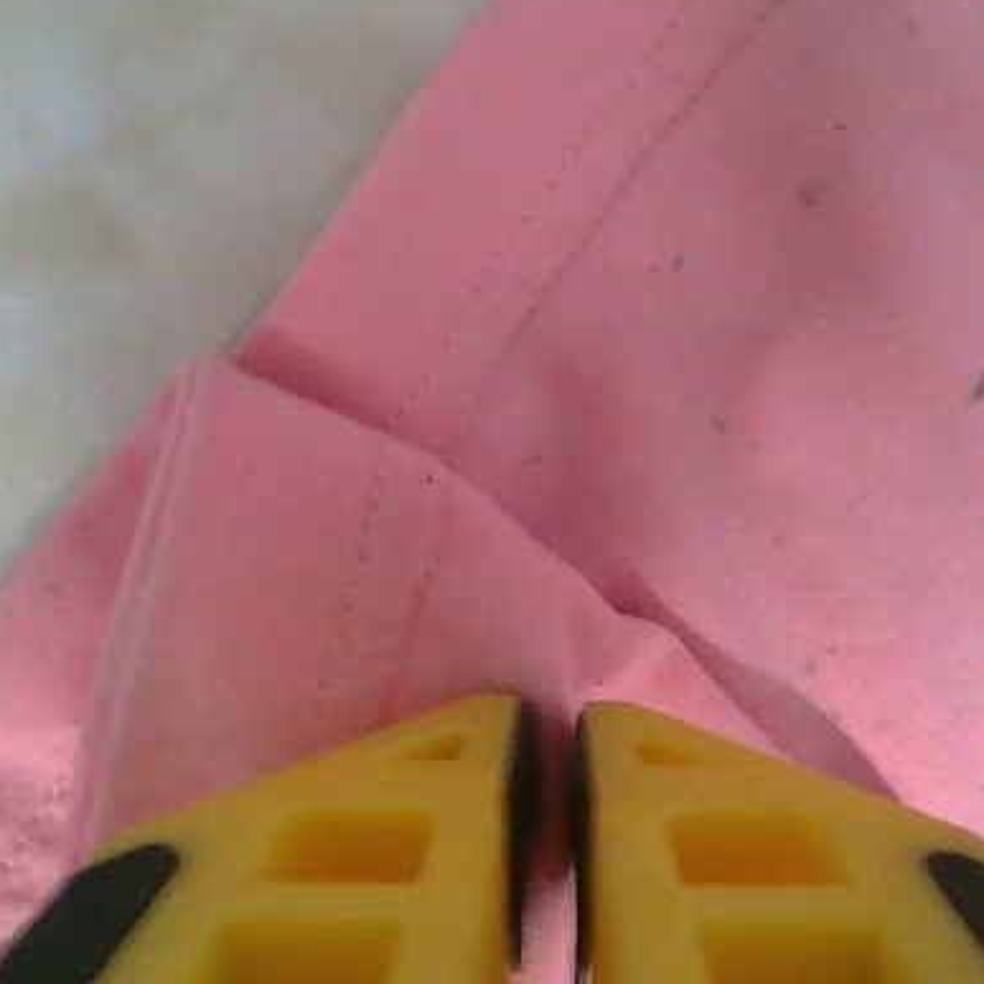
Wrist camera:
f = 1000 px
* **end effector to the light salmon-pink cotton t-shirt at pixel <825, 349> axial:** 3.3 centimeters
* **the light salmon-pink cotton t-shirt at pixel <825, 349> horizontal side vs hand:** right
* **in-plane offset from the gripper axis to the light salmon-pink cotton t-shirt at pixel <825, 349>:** right 3.0 centimeters and up 2.6 centimeters
